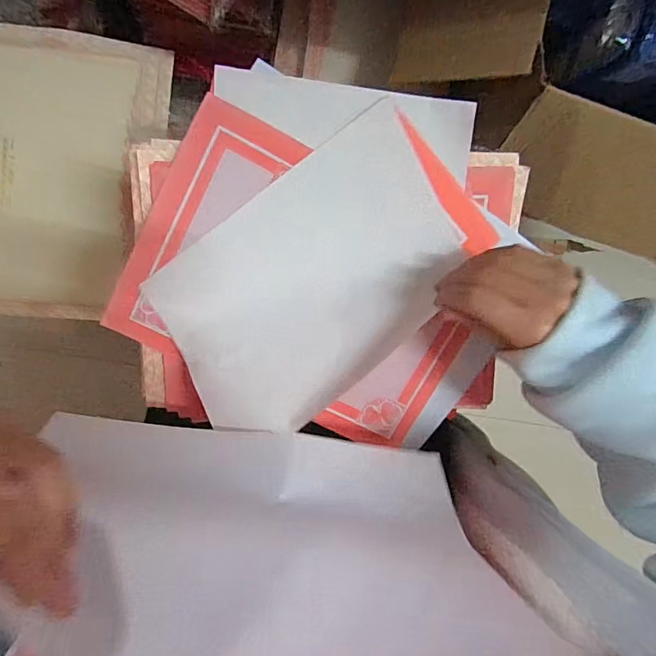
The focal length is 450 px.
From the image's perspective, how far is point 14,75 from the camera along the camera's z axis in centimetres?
51.6

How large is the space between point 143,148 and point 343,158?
0.498 feet

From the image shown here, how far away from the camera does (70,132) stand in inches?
21.19

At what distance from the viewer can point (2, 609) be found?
0.136 meters

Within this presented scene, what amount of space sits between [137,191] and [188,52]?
1.275 ft

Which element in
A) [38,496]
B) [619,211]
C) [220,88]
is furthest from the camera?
[619,211]

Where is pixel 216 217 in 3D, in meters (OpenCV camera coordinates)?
(-0.088, -0.087, 0.348)

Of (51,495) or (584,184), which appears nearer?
(51,495)

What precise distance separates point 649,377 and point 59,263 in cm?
61.2

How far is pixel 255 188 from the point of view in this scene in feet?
1.135

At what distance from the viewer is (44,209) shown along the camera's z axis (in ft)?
1.783

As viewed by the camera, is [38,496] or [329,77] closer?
[38,496]

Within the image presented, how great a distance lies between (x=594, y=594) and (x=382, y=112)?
338mm

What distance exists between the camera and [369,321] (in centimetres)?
35.9

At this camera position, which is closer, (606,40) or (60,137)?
(606,40)

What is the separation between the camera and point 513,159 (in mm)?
358

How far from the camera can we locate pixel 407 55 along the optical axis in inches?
22.93

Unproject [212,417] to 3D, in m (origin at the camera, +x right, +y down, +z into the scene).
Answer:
(-0.087, 0.067, 0.335)

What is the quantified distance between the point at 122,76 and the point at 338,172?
1.217 ft

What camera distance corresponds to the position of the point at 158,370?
1.228ft

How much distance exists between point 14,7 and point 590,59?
710mm

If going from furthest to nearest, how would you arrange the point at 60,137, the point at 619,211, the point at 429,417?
the point at 619,211 > the point at 60,137 > the point at 429,417

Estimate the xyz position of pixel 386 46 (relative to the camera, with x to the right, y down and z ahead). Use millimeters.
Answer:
(76, -370, 587)
